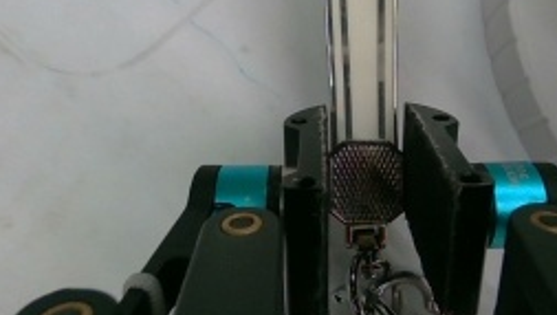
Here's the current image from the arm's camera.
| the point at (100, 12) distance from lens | 132 mm. |
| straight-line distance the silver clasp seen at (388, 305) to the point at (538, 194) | 34 mm. |
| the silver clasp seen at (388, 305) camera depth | 89 mm. |
